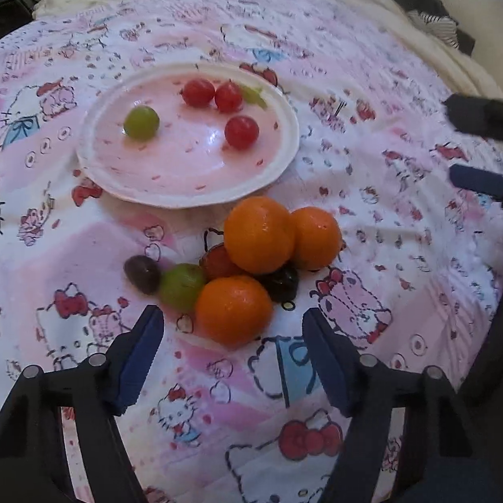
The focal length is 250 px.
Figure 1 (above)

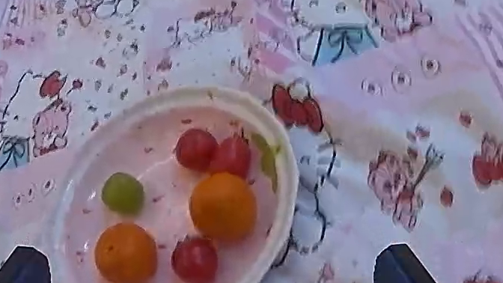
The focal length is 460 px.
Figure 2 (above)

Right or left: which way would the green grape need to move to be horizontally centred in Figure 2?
right
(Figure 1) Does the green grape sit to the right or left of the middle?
left
